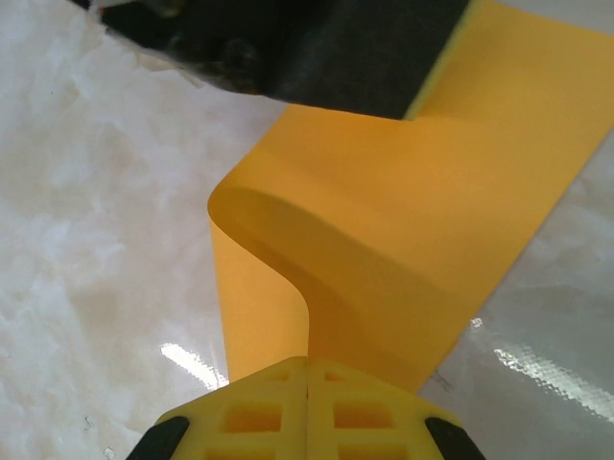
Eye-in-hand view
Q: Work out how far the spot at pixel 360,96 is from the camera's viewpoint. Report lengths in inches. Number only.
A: 3.0
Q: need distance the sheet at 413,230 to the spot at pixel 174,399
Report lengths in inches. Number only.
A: 4.2
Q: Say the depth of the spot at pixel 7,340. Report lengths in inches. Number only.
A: 6.4
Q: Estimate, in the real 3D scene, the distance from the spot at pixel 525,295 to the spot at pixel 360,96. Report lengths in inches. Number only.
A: 3.2
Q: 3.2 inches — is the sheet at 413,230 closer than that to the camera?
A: No
